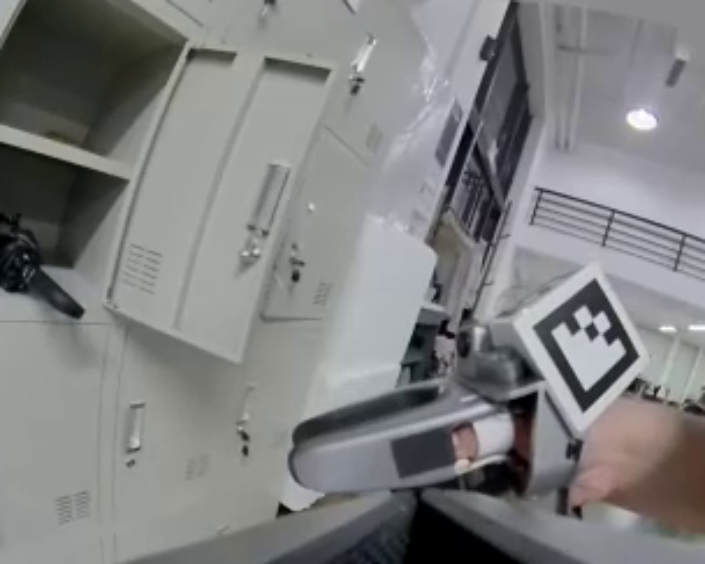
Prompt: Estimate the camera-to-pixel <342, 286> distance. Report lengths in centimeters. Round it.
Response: 103 centimeters

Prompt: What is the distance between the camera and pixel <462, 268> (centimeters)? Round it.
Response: 299 centimeters

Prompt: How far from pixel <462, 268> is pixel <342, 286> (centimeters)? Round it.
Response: 220 centimeters

